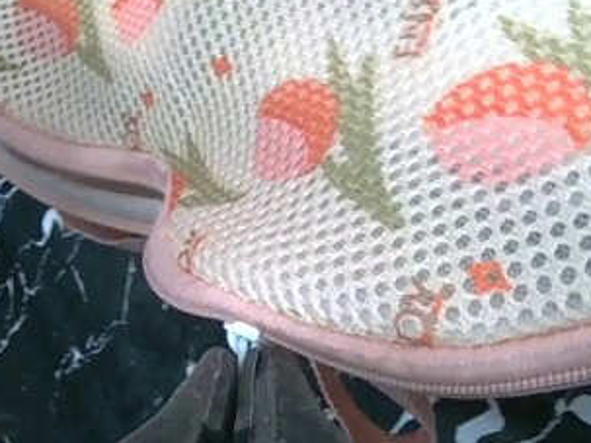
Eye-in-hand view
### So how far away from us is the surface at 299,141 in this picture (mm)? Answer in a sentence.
The surface at 299,141 appears at a camera distance of 159 mm.

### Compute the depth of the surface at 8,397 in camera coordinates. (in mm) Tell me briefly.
The depth at the surface at 8,397 is 325 mm.

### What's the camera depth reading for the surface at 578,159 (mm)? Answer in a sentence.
The surface at 578,159 has a depth from the camera of 131 mm.

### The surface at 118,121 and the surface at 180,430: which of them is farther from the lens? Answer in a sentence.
Between the surface at 118,121 and the surface at 180,430, the one lying at greater depth is the surface at 118,121.

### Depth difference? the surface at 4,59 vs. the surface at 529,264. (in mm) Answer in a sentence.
Behind the surface at 529,264, at a greater camera distance, sits the surface at 4,59, by 66 mm.

